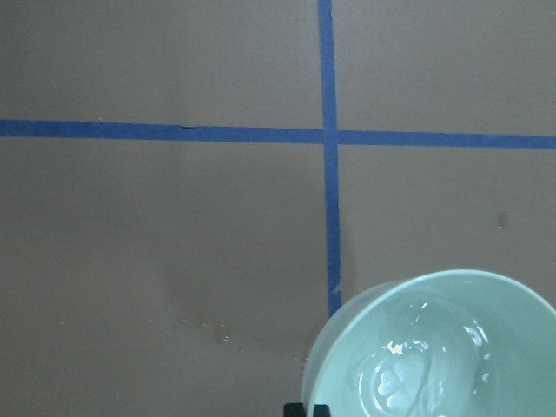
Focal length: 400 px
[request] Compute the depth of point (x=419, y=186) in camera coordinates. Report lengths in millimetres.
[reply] about 288mm
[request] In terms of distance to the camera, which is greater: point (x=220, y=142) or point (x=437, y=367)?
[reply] point (x=220, y=142)
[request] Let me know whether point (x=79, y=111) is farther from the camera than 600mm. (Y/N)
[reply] N
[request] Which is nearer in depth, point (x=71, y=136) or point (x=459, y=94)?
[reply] point (x=71, y=136)
